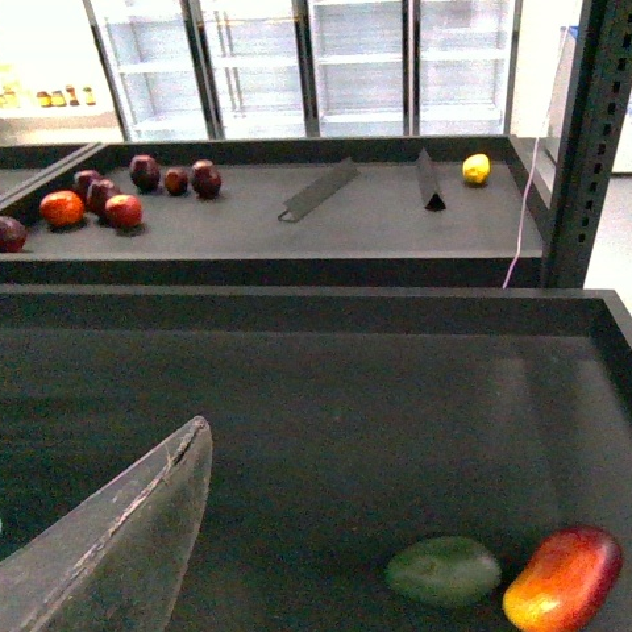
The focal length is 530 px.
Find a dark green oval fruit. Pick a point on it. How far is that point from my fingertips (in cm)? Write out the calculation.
Where the fingertips would meet: at (424, 440), depth ≈ 10.0 cm
Dark green oval fruit: at (445, 573), depth ≈ 44.0 cm
Ahead = object depth - fingertip depth = 44.0 - 10.0 = 34.0 cm
Right of the fingertips ≈ 4.5 cm
Down from the fingertips ≈ 18.9 cm
Distance = √(ahead² + right² + down²) = √(34.0² + 4.5² + 18.9²) = 39.2 cm
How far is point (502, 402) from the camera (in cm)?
68.5
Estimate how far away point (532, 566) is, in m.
0.445
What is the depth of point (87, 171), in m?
1.282
